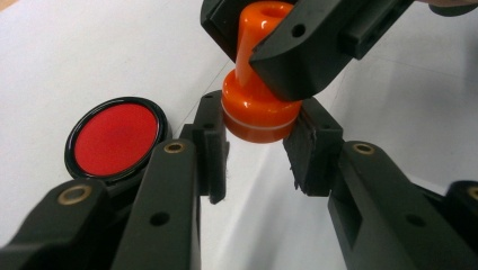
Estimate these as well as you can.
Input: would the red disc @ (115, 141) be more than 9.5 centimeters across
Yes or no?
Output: no
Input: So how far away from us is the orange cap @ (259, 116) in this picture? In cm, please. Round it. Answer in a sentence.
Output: The camera is separated from the orange cap @ (259, 116) by 8 centimeters.
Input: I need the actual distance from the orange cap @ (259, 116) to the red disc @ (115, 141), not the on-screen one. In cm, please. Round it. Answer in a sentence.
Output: Measured point to point, the orange cap @ (259, 116) and the red disc @ (115, 141) are 12 centimeters apart.
